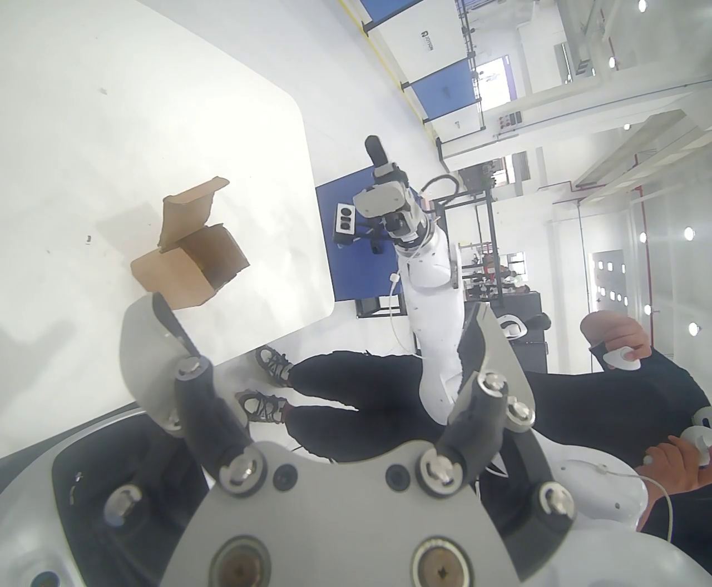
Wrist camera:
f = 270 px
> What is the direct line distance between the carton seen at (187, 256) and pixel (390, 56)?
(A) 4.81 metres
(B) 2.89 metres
(A)
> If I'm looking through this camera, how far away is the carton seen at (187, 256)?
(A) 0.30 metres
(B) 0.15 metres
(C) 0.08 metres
(A)
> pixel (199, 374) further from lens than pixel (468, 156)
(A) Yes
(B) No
(B)
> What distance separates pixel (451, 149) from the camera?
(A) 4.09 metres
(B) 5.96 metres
(B)
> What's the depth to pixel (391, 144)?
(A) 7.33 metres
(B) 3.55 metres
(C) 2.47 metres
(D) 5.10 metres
(B)
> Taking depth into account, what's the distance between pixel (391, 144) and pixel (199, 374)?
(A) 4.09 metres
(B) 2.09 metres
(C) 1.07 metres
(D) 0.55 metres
(A)
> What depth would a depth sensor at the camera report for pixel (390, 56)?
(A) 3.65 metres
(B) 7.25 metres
(A)
